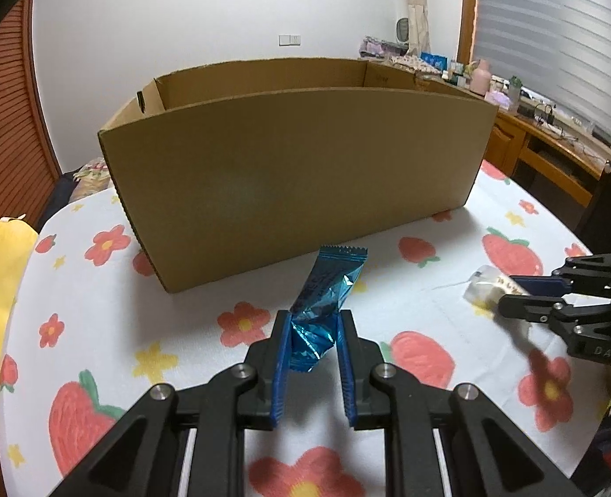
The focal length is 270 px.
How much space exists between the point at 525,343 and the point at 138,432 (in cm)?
23.0

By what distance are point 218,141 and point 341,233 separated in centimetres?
11.9

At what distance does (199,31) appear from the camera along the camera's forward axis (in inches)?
50.76

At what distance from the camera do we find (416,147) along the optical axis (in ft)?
0.57

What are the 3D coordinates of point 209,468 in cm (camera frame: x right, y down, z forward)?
(-2.1, 4.6, 4.1)

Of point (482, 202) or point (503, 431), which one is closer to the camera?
point (503, 431)

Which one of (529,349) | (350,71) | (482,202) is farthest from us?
(350,71)

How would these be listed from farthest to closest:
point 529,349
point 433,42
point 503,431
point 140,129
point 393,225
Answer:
point 433,42 > point 393,225 > point 529,349 > point 140,129 > point 503,431

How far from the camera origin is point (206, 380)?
0.13m

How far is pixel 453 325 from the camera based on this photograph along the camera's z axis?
160 millimetres

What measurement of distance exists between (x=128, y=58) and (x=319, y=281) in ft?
6.77

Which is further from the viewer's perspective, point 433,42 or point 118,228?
point 433,42

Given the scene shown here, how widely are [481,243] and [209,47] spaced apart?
6.596 ft

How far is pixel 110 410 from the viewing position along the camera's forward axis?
10.9 centimetres

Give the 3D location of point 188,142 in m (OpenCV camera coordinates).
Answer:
(-0.056, -0.050, 0.114)

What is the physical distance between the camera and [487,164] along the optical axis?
36.8 cm

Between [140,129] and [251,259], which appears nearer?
[140,129]

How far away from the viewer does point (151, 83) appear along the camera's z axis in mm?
217

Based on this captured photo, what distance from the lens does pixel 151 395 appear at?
0.06m

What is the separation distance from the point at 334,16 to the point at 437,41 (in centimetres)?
82.4

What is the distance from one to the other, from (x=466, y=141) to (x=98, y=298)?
0.34 m

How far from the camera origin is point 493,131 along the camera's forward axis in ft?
3.44

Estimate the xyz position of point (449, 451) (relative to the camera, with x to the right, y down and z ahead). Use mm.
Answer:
(38, 55, 50)
